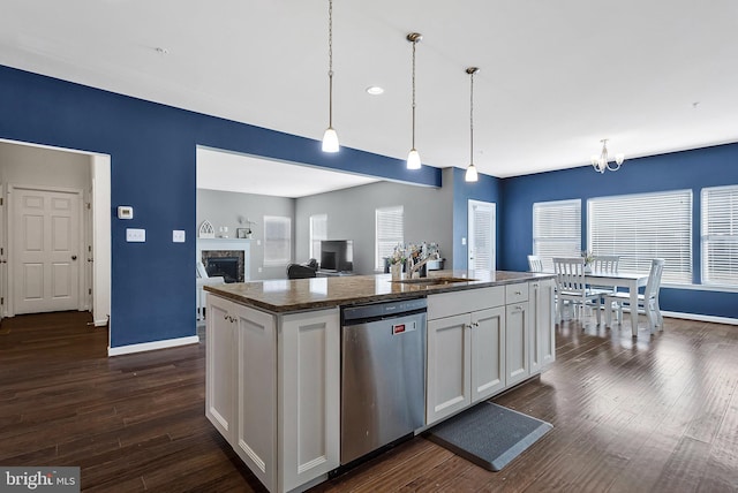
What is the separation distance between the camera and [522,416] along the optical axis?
2.45 meters

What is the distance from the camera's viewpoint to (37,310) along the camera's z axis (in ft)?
19.2

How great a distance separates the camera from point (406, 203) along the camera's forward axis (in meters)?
7.67

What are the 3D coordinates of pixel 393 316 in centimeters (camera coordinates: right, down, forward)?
(13, 37, 194)

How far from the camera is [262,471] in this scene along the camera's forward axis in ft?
5.44

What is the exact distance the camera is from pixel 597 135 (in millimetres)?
4926

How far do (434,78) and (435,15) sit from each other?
3.04ft

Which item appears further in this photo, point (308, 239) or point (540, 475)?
point (308, 239)

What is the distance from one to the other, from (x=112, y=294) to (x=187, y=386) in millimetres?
1423

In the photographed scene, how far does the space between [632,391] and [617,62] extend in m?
2.66

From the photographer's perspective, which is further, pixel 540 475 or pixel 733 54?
pixel 733 54

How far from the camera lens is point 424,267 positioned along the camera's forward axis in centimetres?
298

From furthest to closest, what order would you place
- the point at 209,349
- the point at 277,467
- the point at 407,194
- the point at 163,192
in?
the point at 407,194
the point at 163,192
the point at 209,349
the point at 277,467

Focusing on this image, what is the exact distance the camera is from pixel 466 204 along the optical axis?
23.3 feet

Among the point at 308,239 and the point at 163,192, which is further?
the point at 308,239

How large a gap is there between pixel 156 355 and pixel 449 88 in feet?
12.8

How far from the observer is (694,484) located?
5.76ft

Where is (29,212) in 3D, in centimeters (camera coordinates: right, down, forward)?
(-535, -54, 575)

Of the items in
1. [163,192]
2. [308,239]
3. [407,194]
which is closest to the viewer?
[163,192]

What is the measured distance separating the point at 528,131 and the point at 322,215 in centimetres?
622

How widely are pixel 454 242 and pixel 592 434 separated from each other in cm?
476

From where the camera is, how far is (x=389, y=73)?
3203 mm

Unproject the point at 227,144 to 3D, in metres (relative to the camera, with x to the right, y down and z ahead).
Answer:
(-1.66, -1.20, 4.29)
